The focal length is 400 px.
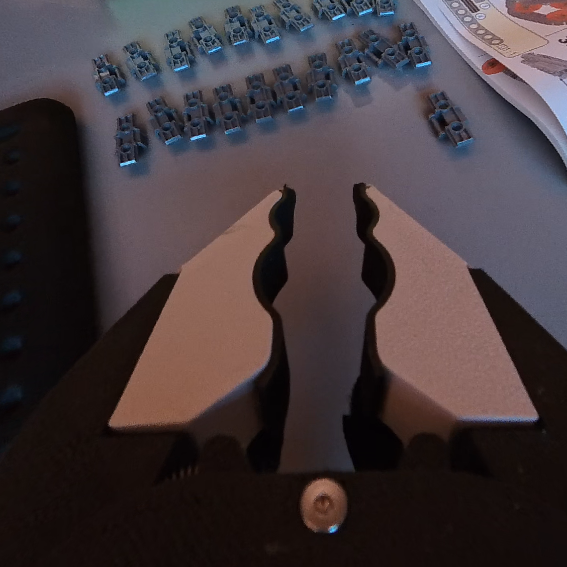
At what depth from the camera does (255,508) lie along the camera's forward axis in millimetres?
55

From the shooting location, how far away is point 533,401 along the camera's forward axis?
2.57 inches

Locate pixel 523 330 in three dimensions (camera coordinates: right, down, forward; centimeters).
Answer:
(4.8, 0.9, 7.6)

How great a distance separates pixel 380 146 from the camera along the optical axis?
20.5 centimetres

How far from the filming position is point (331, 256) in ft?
0.631

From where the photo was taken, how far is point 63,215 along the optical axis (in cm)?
21.5

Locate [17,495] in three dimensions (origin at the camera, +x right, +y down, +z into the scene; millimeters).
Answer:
(-35, 28, 65)

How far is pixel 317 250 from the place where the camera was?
195 mm

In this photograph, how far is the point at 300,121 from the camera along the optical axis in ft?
0.727

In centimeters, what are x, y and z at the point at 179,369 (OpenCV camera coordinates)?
(-1.8, 1.4, 7.8)

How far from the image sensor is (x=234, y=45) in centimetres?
24.5

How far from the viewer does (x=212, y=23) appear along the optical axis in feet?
0.870
